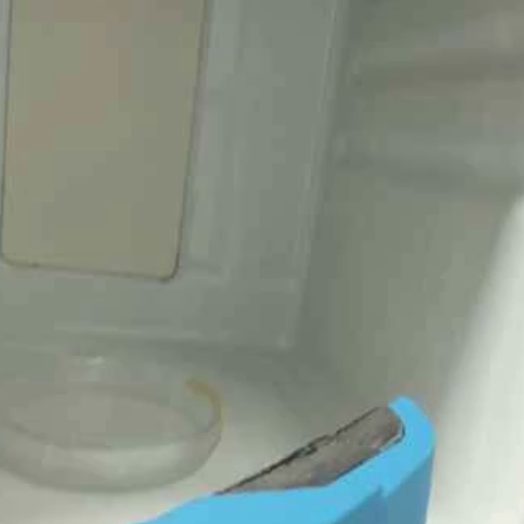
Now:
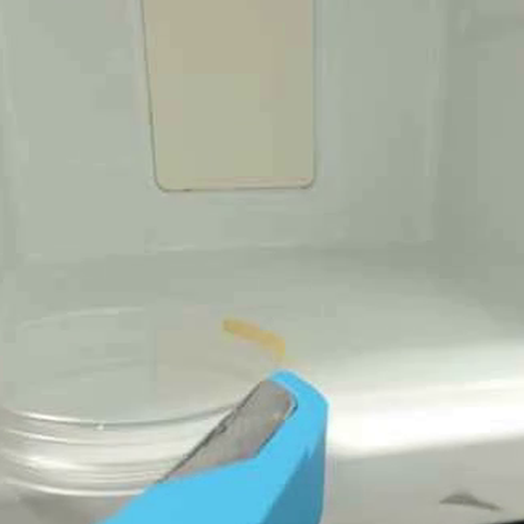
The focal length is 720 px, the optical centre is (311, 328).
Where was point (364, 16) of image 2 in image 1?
[239, 138]
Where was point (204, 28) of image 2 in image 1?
[72, 123]
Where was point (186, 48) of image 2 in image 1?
[51, 140]
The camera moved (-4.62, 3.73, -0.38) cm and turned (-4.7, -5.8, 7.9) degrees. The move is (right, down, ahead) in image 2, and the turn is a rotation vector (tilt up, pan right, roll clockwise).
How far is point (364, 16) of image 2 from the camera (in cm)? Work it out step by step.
Same point in image 1: (239, 138)
Lens distortion: small
Without the rotation = (239, 138) rotated by (4.7, 5.8, -7.9) degrees = (281, 82)
Disparity in x = 281 - 364 = -83 px
Pixels from centre = 281 - 311 = -30 px
Depth = (focal length * move right - pixels from centre * move ahead) / disparity = (720 * (-4.62) - (-30) * (-0.38)) / (-83) = (-3326.4 - 11.4) / (-83) = -3337.8 / (-83) = 40.2 cm
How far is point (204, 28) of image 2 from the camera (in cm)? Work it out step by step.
Same point in image 1: (72, 123)
Lens distortion: small
Without the rotation = (72, 123) rotated by (4.7, 5.8, -7.9) degrees = (116, 95)
Disparity in x = 116 - 204 = -88 px
Pixels from centre = 116 - 311 = -195 px
Depth = (focal length * move right - pixels from centre * move ahead) / disparity = (720 * (-4.62) - (-195) * (-0.38)) / (-88) = (-3326.4 - 74.1) / (-88) = -3400.5 / (-88) = 38.6 cm
